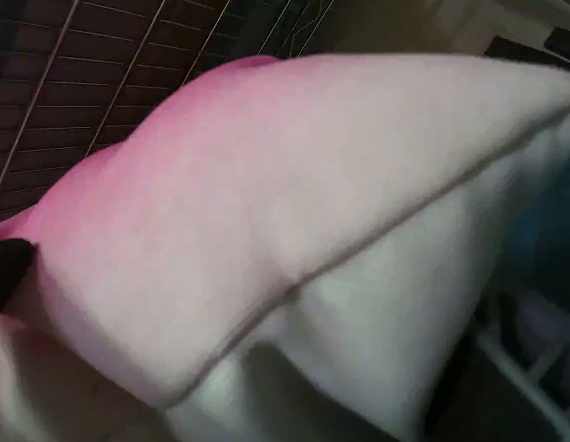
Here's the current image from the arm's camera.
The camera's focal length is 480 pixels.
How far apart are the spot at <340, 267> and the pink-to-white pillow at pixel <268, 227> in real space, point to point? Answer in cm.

1.2 cm

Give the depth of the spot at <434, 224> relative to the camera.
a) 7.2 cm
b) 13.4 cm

a

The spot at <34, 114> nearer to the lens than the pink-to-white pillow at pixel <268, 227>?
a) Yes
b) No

b

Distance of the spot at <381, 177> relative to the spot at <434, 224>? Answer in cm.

1.0 cm

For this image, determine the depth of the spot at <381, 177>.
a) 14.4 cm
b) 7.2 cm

b

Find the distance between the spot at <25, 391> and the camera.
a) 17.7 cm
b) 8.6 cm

b

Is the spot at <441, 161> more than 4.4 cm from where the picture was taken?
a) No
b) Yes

b

